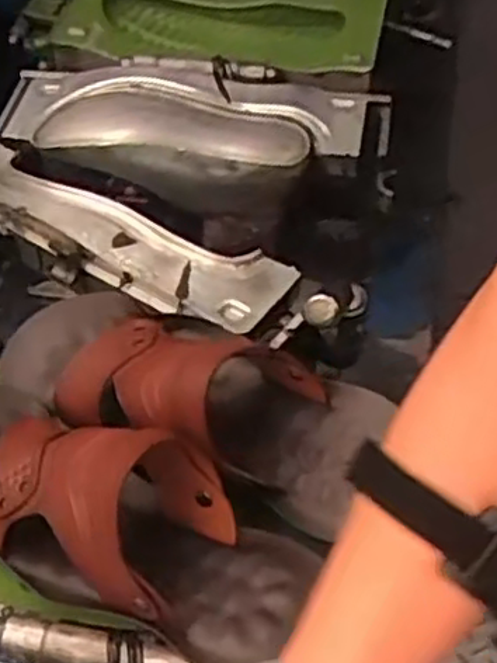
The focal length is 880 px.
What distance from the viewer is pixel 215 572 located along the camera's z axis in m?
0.512

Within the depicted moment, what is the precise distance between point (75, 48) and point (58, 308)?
0.443m

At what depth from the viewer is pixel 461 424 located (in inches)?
13.94

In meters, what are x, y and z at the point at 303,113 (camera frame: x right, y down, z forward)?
(0.050, -0.205, 0.839)

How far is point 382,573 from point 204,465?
0.163 metres

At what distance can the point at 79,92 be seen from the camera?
879 millimetres

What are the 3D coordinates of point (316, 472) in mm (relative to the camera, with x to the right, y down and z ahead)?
(41, 87, 547)

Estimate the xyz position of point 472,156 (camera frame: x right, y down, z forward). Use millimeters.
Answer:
(275, -216, 1128)

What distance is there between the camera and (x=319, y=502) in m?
0.540

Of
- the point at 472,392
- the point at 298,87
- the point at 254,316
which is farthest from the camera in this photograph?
the point at 298,87

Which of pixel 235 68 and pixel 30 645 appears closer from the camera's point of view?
pixel 30 645

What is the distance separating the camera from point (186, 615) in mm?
492

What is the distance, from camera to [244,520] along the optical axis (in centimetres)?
53.7

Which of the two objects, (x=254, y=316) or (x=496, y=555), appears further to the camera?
(x=254, y=316)

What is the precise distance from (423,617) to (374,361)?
0.523 m

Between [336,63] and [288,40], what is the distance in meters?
0.093

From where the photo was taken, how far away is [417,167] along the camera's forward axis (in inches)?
42.96

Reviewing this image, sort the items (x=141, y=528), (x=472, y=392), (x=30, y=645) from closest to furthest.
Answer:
(x=472, y=392), (x=30, y=645), (x=141, y=528)

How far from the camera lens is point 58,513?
492 millimetres

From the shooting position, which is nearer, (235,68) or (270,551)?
(270,551)

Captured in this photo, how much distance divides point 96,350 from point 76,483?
122 millimetres

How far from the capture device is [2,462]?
53.0 centimetres

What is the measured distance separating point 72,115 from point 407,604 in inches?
24.59
